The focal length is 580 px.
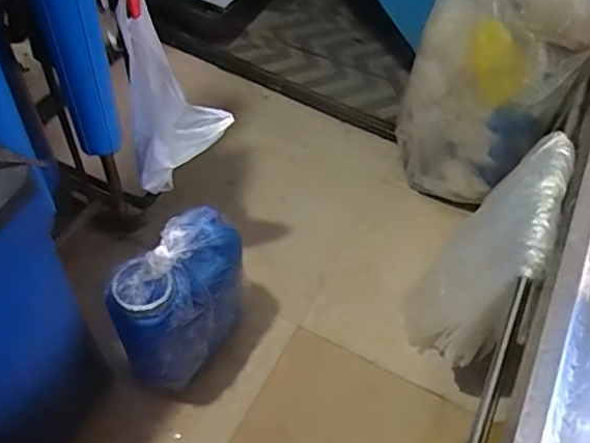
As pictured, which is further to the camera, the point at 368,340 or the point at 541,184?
the point at 368,340

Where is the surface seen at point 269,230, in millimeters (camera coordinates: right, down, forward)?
(-81, 30, 1803)

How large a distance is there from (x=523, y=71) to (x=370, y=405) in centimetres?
89.1

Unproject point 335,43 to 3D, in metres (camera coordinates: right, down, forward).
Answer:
(0.171, -0.767, 2.570)

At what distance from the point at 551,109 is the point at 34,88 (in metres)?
2.152

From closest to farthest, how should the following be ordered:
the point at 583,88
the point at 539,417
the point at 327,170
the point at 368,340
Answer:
the point at 539,417, the point at 583,88, the point at 368,340, the point at 327,170

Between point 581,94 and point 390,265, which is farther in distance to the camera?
point 390,265

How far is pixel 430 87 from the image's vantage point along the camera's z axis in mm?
1644

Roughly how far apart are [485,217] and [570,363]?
2.439 ft

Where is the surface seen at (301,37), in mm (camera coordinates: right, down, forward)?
(23, -768, 2491)

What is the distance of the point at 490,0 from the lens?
4.656 feet

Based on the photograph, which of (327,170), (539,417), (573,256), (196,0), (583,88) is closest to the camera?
(539,417)

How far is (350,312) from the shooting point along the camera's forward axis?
158.0 cm

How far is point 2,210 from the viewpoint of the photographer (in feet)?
2.665

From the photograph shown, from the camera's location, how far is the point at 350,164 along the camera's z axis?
2.023m

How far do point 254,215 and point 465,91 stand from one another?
0.710 meters

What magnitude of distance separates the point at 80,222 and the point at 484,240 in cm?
117.4

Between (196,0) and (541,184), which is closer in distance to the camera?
(541,184)

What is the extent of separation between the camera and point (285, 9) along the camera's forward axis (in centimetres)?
261.5

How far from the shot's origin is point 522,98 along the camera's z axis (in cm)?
146.3

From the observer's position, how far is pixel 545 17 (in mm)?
1362

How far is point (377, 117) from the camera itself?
2.078 metres

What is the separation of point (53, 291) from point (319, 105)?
1.388 meters
